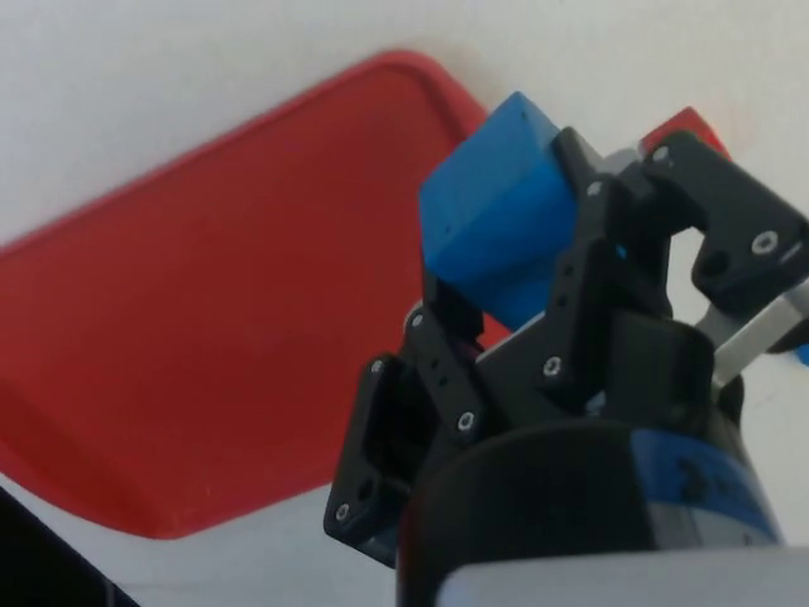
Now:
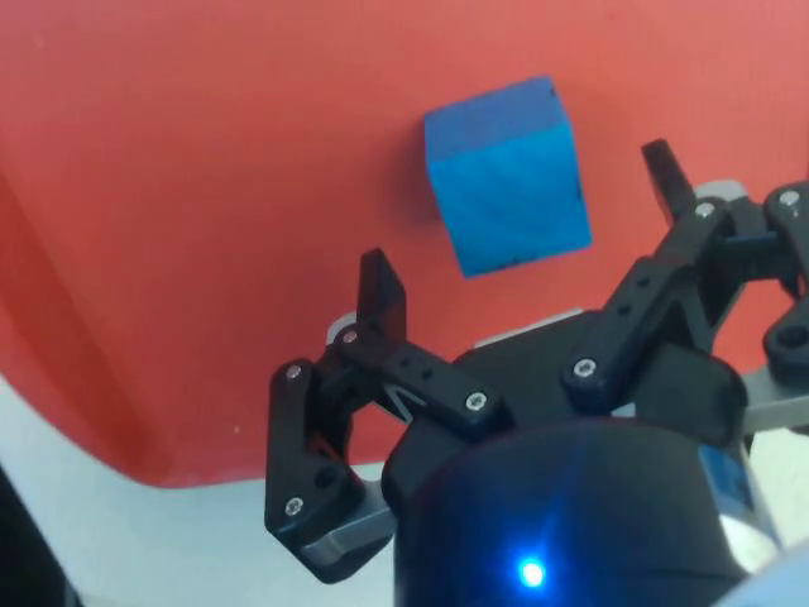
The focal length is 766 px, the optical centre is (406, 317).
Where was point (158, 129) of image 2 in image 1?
[62, 331]
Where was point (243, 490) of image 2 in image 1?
[220, 524]
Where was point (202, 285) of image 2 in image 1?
[131, 409]
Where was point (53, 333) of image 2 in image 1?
[46, 464]
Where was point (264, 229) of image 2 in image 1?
[154, 368]
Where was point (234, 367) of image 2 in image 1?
[175, 452]
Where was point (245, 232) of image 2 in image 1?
[143, 372]
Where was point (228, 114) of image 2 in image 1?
[100, 312]
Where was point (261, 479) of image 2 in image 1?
[225, 517]
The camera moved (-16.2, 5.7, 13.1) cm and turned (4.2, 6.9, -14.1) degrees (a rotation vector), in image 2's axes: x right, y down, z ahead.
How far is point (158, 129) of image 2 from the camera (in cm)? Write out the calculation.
Same point in image 1: (62, 331)
Lens distortion: small
Corrected for the turn = (62, 331) rotated by (-4.2, -6.9, 14.1) degrees = (-54, 288)
Disparity in x = -54 - 158 = -212 px
Pixels from centre = -54 - 406 = -460 px
Depth = (focal length * move right - pixels from centre * move ahead) / disparity = (766 * (-16.2) - (-460) * 13.1) / (-212) = (-12409.2 - (-6026)) / (-212) = -6383.2 / (-212) = 30.1 cm
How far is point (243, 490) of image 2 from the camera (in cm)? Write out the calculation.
Same point in image 1: (220, 524)
Lens distortion: small
Corrected for the turn = (220, 524) rotated by (-4.2, -6.9, 14.1) degrees = (59, 528)
Disparity in x = 59 - 243 = -184 px
Pixels from centre = 59 - 406 = -347 px
Depth = (focal length * move right - pixels from centre * move ahead) / disparity = (766 * (-16.2) - (-347) * 13.1) / (-184) = (-12409.2 - (-4545.7)) / (-184) = -7863.5 / (-184) = 42.7 cm
